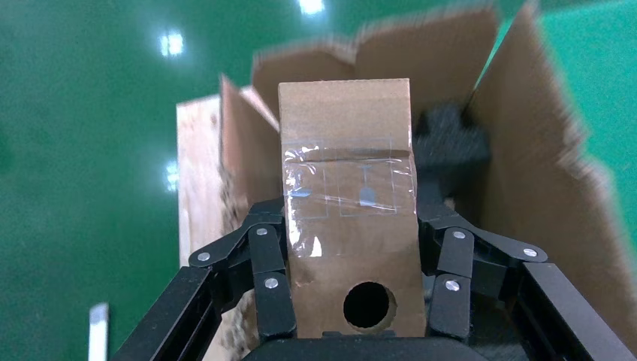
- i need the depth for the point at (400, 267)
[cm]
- Around 13.5 cm
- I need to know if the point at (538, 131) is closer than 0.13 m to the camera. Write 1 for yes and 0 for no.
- 0
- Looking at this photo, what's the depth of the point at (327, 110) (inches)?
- Around 5.5 in
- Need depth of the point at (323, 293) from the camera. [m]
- Around 0.134 m
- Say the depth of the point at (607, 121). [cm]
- Around 42.8 cm
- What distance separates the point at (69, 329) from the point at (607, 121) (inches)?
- Around 35.4 in
